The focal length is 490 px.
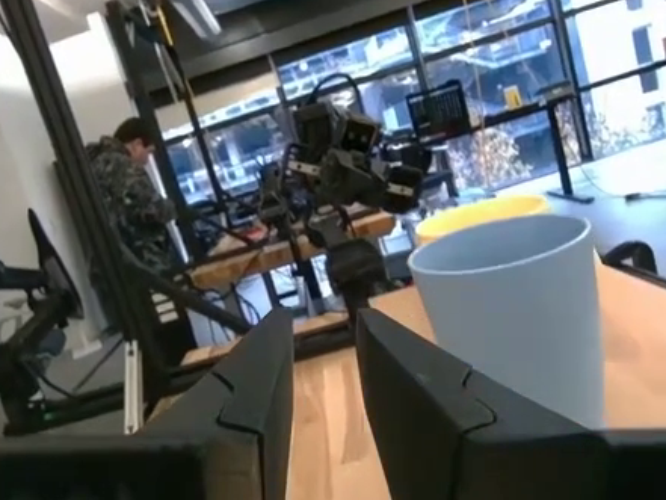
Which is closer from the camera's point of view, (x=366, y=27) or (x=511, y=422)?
(x=511, y=422)

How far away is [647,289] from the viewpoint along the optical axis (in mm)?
370

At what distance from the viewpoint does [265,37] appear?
4.410 metres

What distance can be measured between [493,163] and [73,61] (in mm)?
3898

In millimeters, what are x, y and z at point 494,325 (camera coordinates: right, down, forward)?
(63, 30, 202)

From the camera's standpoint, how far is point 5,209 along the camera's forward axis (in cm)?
335.0

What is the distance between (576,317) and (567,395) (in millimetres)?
35

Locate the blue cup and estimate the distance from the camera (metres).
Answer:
(511,314), 0.199 metres

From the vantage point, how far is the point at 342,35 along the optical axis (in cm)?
443.1

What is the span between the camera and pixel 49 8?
12.416ft

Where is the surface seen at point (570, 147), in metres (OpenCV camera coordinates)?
(2.123, -0.928, 4.618)

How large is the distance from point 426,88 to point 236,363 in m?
4.701

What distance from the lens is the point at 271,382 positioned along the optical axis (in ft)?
0.231

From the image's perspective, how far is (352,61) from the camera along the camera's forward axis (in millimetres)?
4468

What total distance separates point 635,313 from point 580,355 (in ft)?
0.546

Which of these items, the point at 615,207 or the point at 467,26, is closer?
the point at 615,207

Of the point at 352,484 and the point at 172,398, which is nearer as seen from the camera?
the point at 352,484

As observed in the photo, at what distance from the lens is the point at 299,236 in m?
1.777
